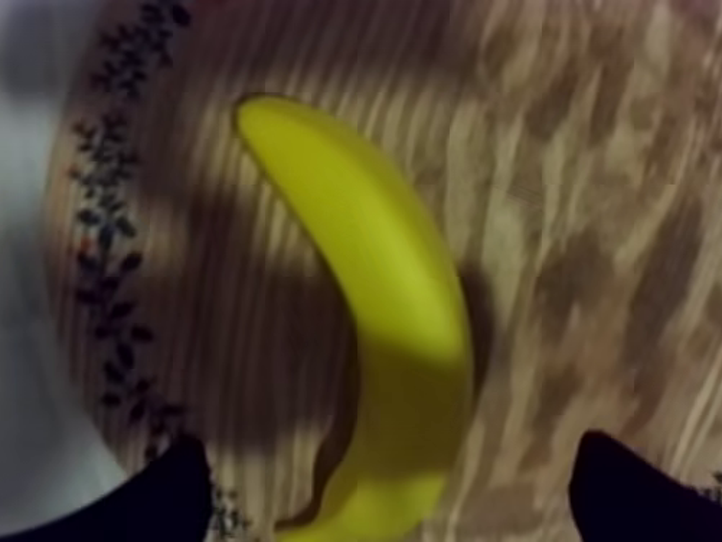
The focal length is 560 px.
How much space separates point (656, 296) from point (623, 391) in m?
0.045

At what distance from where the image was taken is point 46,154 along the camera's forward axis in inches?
7.19

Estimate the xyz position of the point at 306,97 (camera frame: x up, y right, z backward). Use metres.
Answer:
(0.058, -0.019, -0.180)

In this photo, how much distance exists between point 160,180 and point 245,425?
0.101m

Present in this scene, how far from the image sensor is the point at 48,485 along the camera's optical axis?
0.225m

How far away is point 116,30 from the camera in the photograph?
167 millimetres

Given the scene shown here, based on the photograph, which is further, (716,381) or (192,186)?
(716,381)

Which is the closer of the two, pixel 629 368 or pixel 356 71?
pixel 356 71

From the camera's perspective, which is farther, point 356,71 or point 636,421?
point 636,421

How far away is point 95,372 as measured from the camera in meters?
0.202

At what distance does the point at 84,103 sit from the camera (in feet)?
0.569

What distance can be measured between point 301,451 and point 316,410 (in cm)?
2.1

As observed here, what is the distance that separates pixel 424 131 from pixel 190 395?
13.3 centimetres

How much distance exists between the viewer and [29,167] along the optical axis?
0.185 meters

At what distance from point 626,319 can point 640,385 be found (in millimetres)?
36

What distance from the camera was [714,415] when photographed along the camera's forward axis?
0.232 meters

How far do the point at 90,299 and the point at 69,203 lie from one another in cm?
3.7

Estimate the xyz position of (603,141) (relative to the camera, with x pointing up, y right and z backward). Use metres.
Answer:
(0.048, 0.090, -0.190)

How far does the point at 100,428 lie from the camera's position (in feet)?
0.690

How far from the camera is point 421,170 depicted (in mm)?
190

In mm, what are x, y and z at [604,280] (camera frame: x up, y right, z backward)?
(-4, 97, -207)
